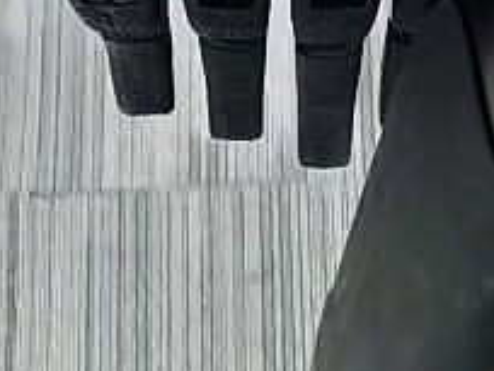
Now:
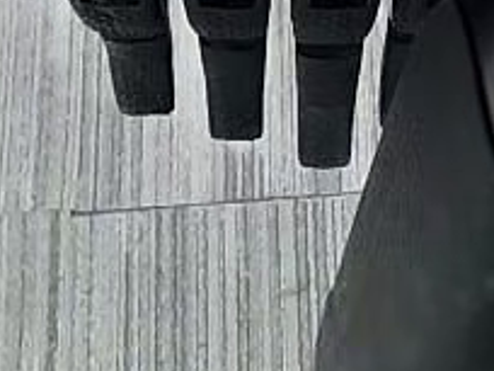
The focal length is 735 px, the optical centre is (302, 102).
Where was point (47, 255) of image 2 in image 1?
[5, 236]
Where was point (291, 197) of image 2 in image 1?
[256, 183]
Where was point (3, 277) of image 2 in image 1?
out of view
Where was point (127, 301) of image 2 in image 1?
[88, 284]
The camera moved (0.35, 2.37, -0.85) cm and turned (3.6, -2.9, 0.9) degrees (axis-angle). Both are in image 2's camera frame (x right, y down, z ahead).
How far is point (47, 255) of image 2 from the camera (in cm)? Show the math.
In image 1: (5, 236)
Lens distortion: small
Without the rotation = (5, 236) rotated by (-3.6, 2.9, -0.9) degrees = (46, 286)
Parallax in y = 286 - 255 = 31 px
Pixels from centre = 286 - 102 = 184 px
Depth = (focal length × move down - pixels from centre × move ahead) / parallax = (735 × 2.37 - 184 × (-0.85)) / 31 = (1741.95 - (-156.4)) / 31 = 1898.35 / 31 = 61.2 cm
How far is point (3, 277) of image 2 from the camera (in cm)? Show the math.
In image 1: out of view, so can't triangulate
Estimated depth ≈ 62.0 cm
